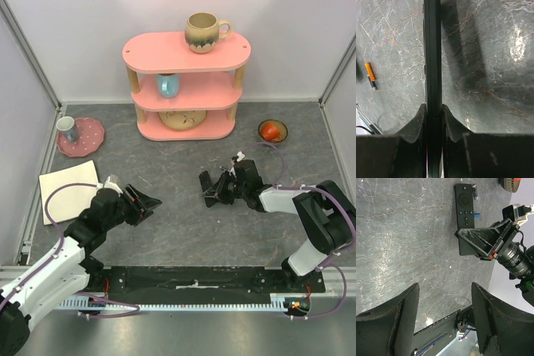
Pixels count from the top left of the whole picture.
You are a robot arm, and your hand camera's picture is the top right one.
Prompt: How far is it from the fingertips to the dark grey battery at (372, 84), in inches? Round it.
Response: Around 10 in to the dark grey battery at (372, 84).

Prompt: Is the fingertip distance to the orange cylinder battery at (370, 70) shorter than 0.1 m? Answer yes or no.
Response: no

